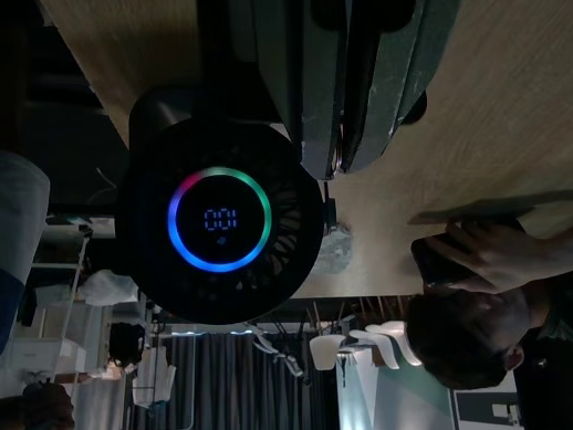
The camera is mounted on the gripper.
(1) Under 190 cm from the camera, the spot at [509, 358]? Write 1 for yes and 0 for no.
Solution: 1
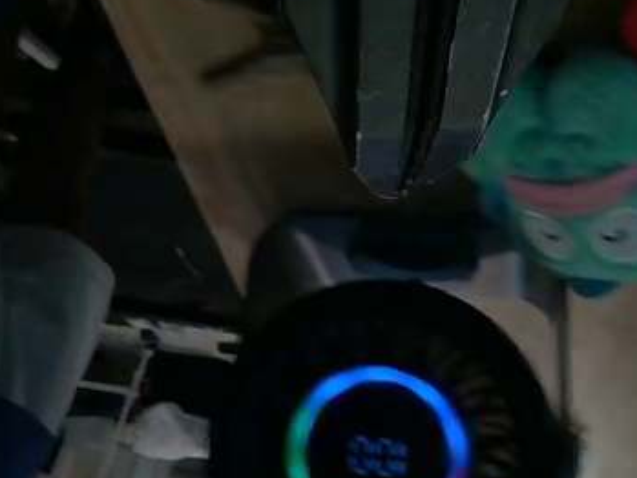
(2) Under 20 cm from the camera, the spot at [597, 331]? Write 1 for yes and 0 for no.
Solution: 0
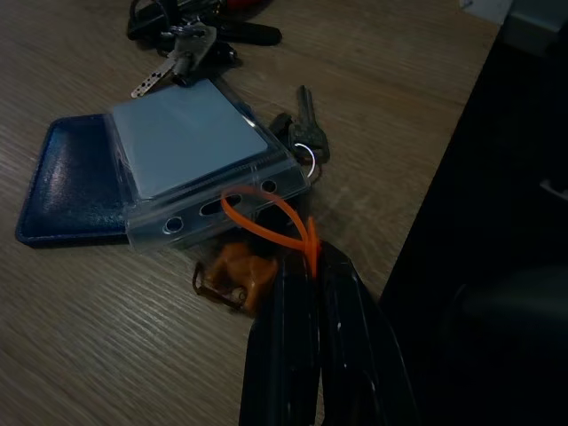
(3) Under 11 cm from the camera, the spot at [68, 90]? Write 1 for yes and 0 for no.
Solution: 0
